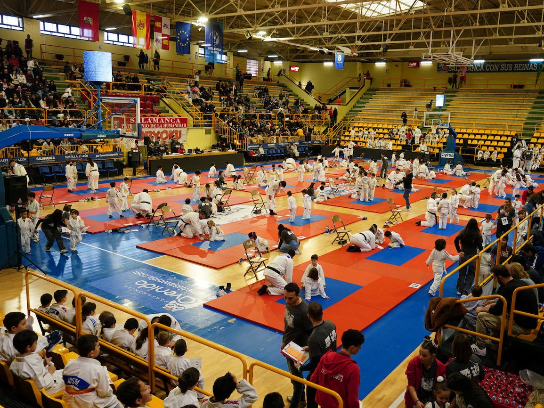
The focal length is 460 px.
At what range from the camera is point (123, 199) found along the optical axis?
18.4m

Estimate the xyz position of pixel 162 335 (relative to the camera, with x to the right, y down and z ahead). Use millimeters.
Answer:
(-1593, 1915, 6781)

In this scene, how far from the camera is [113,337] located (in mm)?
7238

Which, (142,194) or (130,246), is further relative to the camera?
(142,194)

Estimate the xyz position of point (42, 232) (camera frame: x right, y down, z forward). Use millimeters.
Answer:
(-7824, 989, 16076)

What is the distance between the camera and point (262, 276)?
40.5 ft

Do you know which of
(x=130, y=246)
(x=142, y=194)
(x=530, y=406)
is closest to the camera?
(x=530, y=406)

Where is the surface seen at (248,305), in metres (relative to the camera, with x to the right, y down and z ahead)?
(-0.52, 2.29, 10.47)

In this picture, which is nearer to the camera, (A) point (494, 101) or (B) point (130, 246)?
(B) point (130, 246)

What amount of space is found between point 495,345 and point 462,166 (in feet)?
99.7

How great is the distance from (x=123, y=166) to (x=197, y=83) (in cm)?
1348

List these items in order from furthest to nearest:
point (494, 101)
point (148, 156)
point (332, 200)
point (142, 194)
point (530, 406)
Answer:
point (494, 101)
point (148, 156)
point (332, 200)
point (142, 194)
point (530, 406)

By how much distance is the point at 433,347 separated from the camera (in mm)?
5630

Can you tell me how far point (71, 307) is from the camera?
9.04 meters

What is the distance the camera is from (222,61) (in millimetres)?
27582

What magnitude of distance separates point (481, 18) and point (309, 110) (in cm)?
1865

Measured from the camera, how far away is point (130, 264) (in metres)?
13.2

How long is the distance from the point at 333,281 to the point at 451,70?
40228 millimetres

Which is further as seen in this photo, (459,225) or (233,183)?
(233,183)

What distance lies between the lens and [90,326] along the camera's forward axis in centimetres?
764

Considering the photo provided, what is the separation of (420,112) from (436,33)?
7.32 meters

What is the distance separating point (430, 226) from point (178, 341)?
44.8 ft

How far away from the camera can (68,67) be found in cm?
3130
